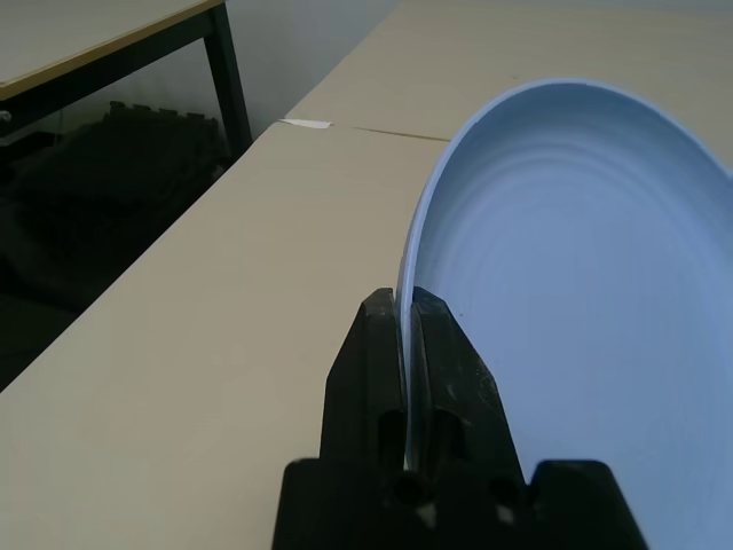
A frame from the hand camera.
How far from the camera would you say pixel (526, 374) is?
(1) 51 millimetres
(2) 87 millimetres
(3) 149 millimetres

3

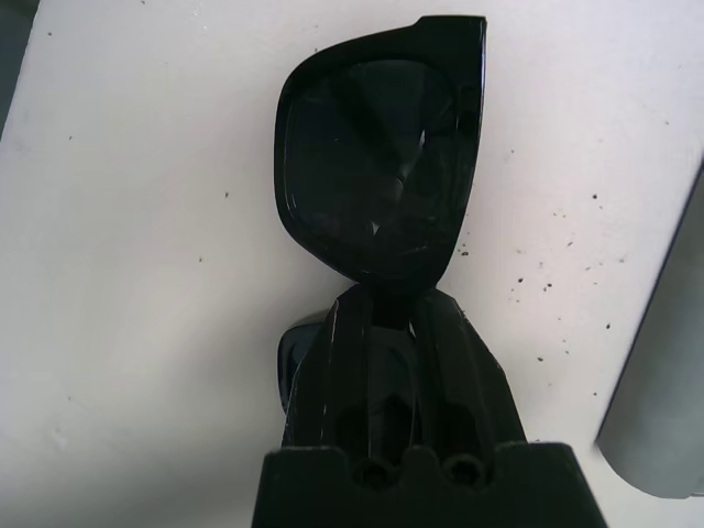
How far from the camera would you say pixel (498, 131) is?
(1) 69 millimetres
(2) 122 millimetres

2

